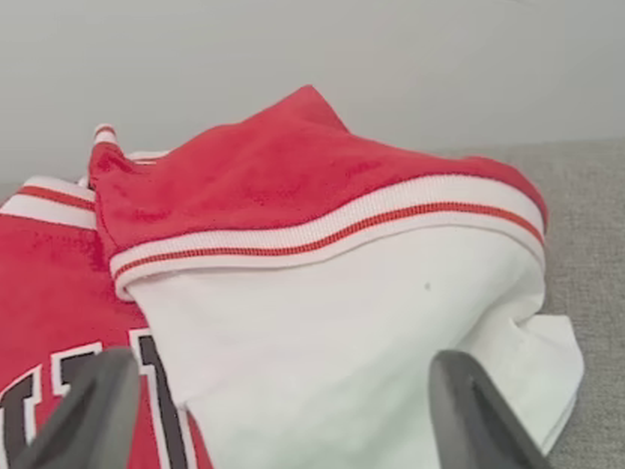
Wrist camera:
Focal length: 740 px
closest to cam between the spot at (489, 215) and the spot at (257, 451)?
The spot at (257, 451), I think.
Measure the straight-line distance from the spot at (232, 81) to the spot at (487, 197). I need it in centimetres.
Around 39.7 cm.
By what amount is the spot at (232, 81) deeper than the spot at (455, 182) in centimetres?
36.3 cm.
